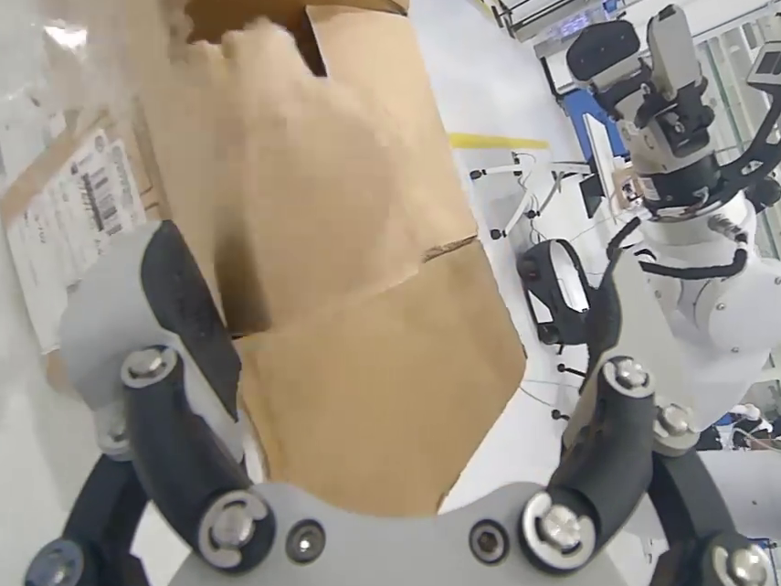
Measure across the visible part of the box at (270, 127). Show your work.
Real size ≈ 33.8 cm
Edges: (0, 202), (428, 84)
Size in pixels = √((428 - 0)² + (202 - 84)²) = 444 px
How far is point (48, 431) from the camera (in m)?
0.236
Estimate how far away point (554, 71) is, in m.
6.537
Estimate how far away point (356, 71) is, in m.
0.366
